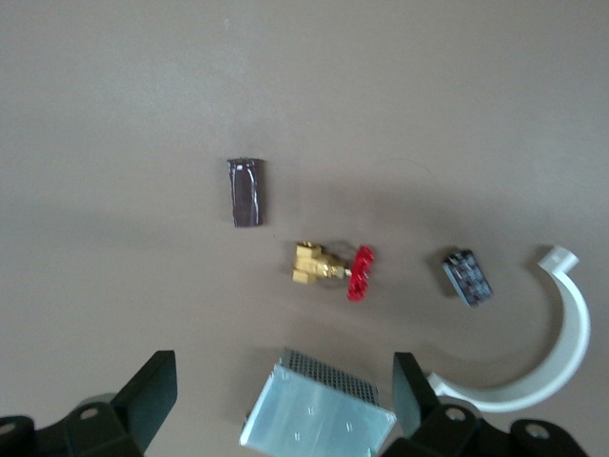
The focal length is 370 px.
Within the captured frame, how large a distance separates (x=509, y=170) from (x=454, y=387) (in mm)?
225

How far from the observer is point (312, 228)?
35.9 centimetres

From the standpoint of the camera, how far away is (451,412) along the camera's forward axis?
10.5 cm

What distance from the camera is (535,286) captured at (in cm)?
36.3

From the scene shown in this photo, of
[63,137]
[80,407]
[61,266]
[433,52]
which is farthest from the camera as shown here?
[61,266]

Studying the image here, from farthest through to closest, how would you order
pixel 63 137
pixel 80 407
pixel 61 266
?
1. pixel 61 266
2. pixel 63 137
3. pixel 80 407

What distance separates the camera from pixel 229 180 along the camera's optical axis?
35.2cm

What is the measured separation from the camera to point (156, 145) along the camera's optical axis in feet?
1.139

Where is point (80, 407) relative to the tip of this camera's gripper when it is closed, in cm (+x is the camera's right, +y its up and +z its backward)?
(-5.5, 1.2, 6.0)

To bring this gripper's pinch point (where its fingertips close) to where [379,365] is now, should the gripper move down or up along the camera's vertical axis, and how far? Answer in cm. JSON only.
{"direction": "down", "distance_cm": 7.7}

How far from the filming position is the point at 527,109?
0.328m

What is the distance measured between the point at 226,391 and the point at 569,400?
1.199ft

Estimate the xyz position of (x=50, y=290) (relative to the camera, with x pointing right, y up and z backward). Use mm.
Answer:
(-269, -61, -382)

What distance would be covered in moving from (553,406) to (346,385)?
0.737ft

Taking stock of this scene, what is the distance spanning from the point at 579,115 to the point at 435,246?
170mm

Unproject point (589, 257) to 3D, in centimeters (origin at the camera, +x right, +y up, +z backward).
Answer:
(27.4, -2.4, -35.5)

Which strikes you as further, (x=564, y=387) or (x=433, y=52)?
(x=564, y=387)

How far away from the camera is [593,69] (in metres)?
0.319

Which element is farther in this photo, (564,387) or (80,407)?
(564,387)

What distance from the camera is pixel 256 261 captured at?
0.368 meters

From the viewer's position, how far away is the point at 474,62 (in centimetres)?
32.2

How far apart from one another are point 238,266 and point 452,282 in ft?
0.684

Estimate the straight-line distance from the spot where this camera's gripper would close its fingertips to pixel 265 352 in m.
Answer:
0.236

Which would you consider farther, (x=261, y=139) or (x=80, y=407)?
(x=261, y=139)

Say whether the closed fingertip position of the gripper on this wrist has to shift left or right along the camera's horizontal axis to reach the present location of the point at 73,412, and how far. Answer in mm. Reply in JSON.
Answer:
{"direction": "left", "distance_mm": 55}

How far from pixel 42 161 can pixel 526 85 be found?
0.456m

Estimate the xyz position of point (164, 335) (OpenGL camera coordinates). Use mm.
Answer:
(-152, -109, -389)
